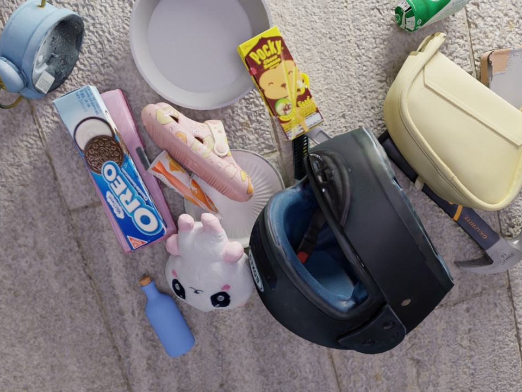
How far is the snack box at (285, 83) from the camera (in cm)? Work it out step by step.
Opposite edges: (257, 35), (307, 131)
Physical size ≈ 15.2 cm
Size in the image = √((307 − 257)² + (131 − 35)²) = 108 px
Focal length ≈ 500 px
Depth = focal length × physical size / size in the image = 500 × 15.2 / 108 = 70.4 cm
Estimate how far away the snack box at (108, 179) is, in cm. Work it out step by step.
Opposite edges: (82, 86), (157, 241)
Physical size ≈ 23.7 cm
Size in the image = √((157 − 82)² + (241 − 86)²) = 172 px
Depth = focal length × physical size / size in the image = 500 × 23.7 / 172 = 68.9 cm
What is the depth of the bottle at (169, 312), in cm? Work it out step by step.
Opposite edges: (143, 276), (185, 353)
Physical size ≈ 13.5 cm
Size in the image = √((185 − 143)² + (353 − 276)²) = 88 px
Depth = focal length × physical size / size in the image = 500 × 13.5 / 88 = 76.7 cm
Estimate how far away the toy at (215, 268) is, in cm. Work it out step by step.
Opposite edges: (208, 212), (208, 311)
Physical size ≈ 14.2 cm
Size in the image = 311 − 212 = 99 px
Depth = focal length × physical size / size in the image = 500 × 14.2 / 99 = 71.7 cm
